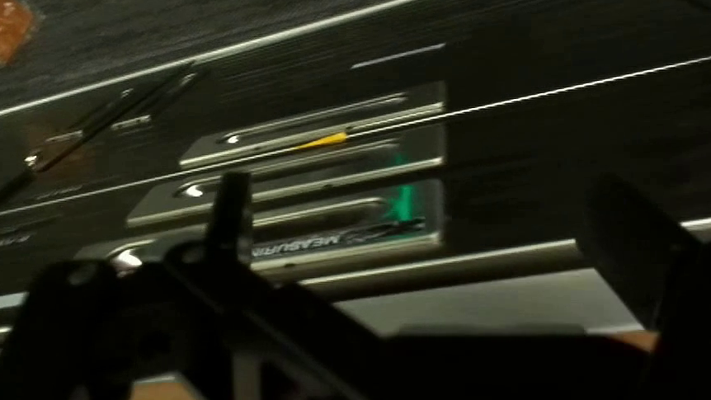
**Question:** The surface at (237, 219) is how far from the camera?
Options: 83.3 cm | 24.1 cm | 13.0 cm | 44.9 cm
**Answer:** 13.0 cm

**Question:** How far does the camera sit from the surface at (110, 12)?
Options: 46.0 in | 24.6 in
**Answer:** 46.0 in

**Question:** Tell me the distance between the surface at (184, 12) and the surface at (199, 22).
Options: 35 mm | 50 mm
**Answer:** 35 mm

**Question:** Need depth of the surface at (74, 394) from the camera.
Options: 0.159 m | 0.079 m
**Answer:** 0.079 m

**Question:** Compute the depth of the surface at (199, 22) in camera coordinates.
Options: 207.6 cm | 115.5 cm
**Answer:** 115.5 cm

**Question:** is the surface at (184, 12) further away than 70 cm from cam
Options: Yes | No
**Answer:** Yes

